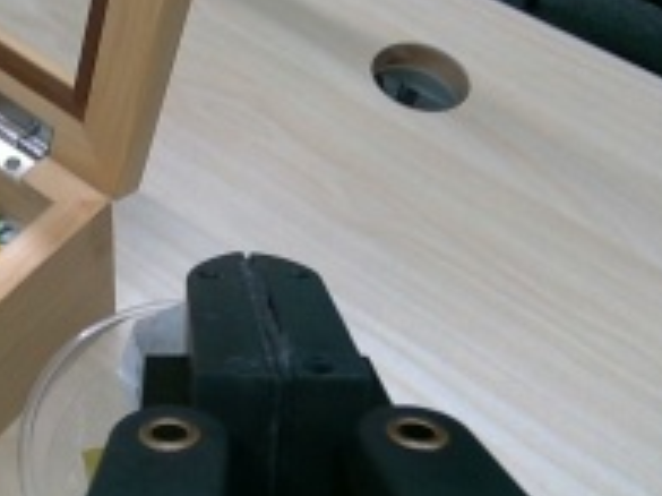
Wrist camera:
camera to the point at (660,45) distance pls
Give it in centimeters.

152.6

What depth does the camera see the point at (582,130) at? Give it in centimeters.

39.1

Could you estimate how far the point at (259,191) is from the camera? Give it in centimeters.

32.6

Could you estimate how far the point at (558,382) is from the camera? Give it in centimeters.

30.4

